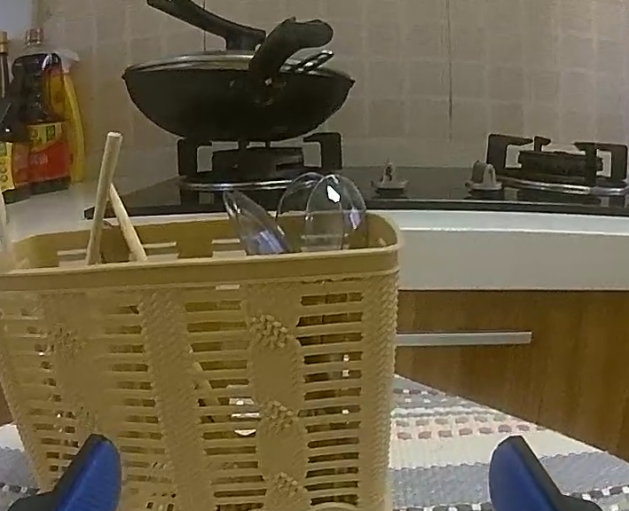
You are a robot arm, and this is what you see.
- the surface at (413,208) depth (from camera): 505mm
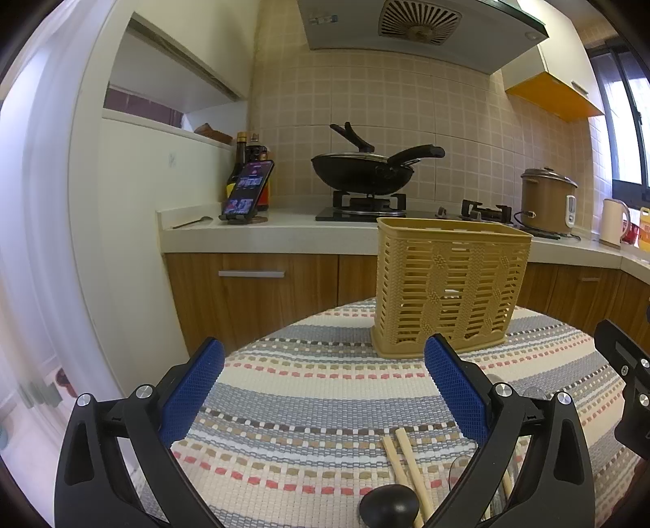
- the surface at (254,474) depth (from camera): 130mm
